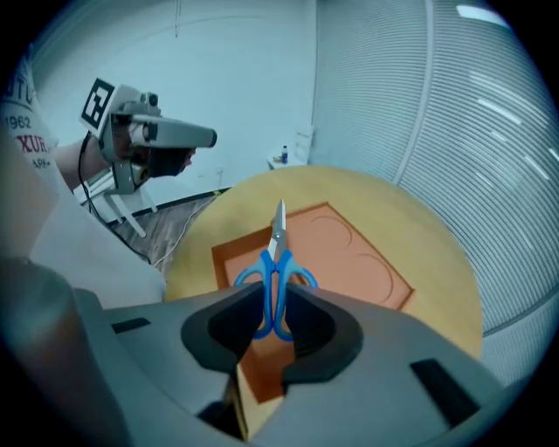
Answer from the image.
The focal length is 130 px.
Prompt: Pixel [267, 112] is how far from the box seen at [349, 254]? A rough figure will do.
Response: 1750 mm

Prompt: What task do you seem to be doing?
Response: I seem to be picking up the blue-handled scissors from the tray or placing them in it.

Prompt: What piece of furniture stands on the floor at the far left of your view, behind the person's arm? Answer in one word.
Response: Stool

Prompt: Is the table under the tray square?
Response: No, the table is round.

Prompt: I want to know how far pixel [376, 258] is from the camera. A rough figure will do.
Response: 187 mm

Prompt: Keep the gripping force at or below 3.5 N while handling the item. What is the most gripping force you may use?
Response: The most I may use is 3.5 N.

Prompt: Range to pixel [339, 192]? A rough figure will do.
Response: 466 mm

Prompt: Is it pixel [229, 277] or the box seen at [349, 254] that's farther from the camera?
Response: pixel [229, 277]

